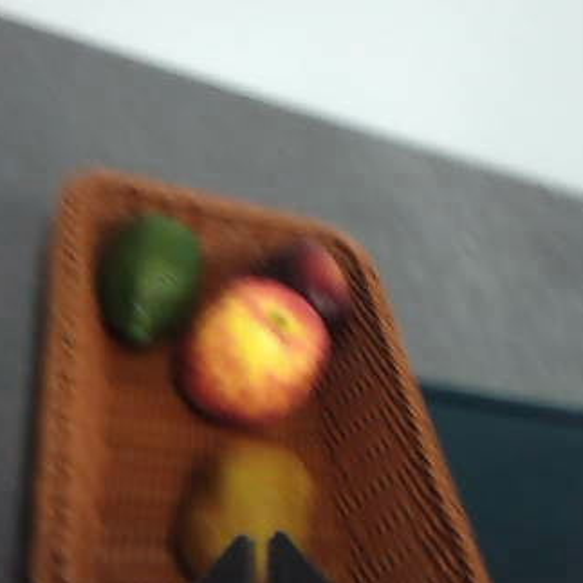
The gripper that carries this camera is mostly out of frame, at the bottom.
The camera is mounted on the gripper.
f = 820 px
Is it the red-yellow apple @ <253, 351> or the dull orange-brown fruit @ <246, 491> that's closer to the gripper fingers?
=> dull orange-brown fruit
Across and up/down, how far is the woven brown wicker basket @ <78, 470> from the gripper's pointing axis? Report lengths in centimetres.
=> 7.5 left, 8.4 down
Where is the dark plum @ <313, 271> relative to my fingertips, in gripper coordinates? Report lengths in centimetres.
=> 2.7 right, 4.2 down, 34.1 forward
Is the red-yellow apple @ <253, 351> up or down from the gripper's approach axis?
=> down
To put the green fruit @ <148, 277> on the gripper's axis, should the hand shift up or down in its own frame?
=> down
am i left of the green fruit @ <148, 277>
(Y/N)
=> N
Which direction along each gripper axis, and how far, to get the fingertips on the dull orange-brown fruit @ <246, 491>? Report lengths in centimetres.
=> 0.8 left, 10.3 down, 20.2 forward
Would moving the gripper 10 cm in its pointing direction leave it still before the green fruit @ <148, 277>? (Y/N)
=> Y
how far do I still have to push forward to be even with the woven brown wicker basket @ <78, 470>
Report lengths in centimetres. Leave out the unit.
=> 18.6
